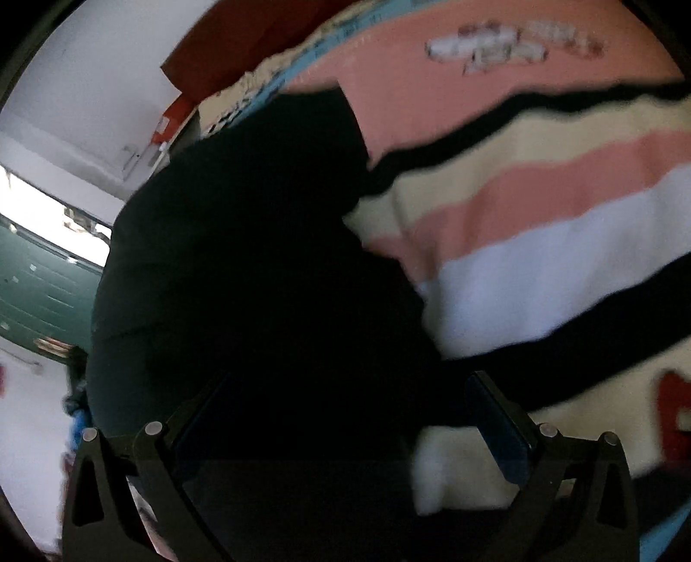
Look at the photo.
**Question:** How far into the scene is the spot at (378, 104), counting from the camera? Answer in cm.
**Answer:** About 24.6 cm

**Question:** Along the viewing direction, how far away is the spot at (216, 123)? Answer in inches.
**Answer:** About 35.2 in

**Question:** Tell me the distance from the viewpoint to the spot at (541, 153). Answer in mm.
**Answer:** About 113 mm

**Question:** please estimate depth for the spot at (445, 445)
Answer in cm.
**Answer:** About 10.4 cm

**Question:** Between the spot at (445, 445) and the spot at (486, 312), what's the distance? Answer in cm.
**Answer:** About 6.6 cm

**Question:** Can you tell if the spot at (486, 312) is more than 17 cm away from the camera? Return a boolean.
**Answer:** False

